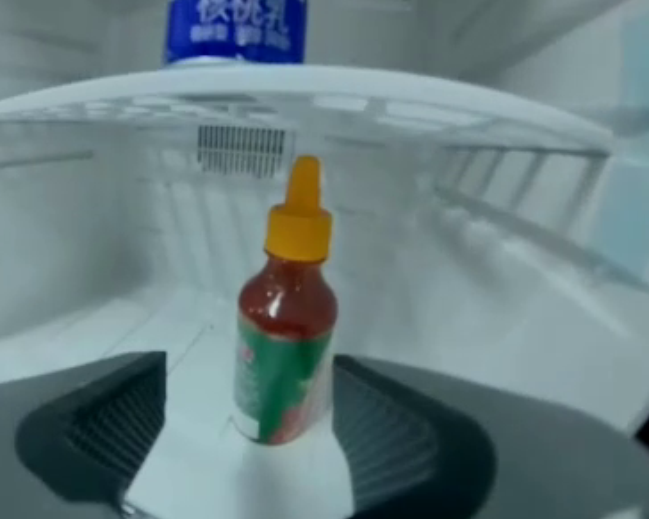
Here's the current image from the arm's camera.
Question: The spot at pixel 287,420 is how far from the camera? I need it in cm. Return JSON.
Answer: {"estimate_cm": 15.6}

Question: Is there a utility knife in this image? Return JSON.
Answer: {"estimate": false}

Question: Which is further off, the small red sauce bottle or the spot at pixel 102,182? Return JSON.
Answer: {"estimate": "spot at pixel 102,182"}

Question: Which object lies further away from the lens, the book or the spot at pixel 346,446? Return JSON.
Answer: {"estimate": null}

